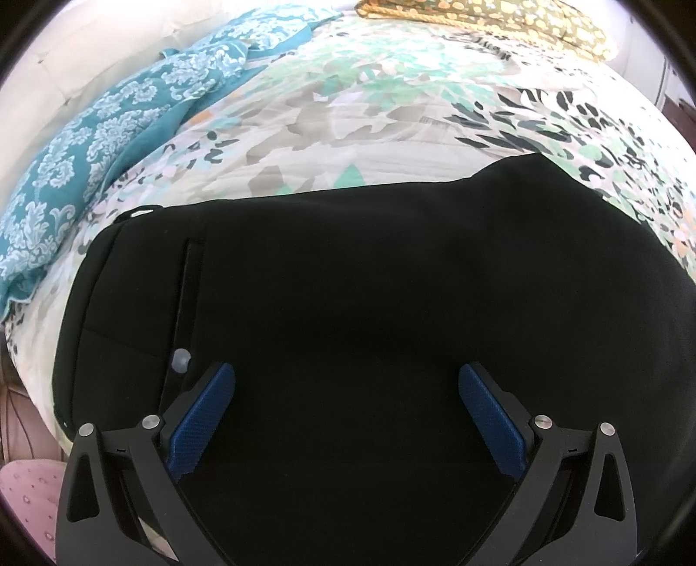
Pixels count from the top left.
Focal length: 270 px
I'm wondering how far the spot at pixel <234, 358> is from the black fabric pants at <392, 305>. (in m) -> 0.071
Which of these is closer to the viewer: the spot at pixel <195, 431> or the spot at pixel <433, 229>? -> spot at pixel <195, 431>
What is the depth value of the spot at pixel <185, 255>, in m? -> 0.122
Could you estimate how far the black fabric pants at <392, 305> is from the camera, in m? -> 0.107
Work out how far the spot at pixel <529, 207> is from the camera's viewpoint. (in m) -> 0.115
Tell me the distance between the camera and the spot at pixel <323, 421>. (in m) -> 0.096
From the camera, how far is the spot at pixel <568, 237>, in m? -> 0.104
